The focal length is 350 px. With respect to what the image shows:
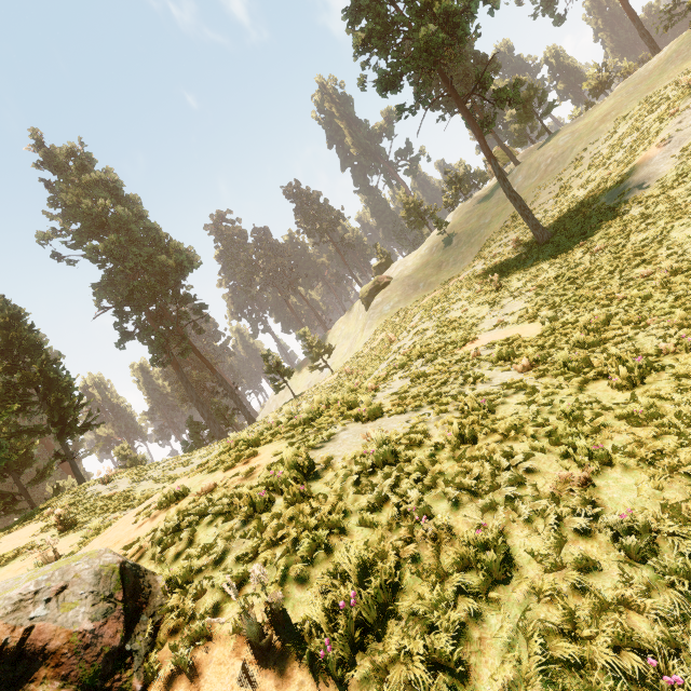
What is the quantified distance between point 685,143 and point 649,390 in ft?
63.4

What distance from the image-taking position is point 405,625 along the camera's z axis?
3184 millimetres

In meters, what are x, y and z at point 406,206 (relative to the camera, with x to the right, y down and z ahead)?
(10.60, -24.11, 60.03)

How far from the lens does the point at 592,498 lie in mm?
3879

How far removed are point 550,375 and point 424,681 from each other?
20.9 ft

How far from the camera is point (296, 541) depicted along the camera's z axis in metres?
4.39

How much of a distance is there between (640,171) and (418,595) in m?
23.7

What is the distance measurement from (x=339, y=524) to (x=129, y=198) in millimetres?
51642

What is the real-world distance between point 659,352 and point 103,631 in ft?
30.4

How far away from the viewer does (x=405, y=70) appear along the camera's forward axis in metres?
20.7

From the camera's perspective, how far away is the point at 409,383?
9797 millimetres

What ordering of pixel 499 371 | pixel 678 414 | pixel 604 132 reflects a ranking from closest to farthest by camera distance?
1. pixel 678 414
2. pixel 499 371
3. pixel 604 132

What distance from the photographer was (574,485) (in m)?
4.09

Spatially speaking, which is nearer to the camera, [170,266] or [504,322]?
[504,322]

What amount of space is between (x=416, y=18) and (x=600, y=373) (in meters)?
22.6

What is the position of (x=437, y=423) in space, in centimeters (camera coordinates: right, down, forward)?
(169, 144, 634)

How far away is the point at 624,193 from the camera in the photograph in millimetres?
17875

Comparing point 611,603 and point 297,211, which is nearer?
point 611,603

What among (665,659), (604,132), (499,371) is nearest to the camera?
(665,659)

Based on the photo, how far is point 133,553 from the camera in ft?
16.7

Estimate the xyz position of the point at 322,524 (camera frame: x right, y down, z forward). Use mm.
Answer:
(-293, 2253, 4355)

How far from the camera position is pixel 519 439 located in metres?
5.25

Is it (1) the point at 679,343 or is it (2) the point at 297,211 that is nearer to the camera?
(1) the point at 679,343
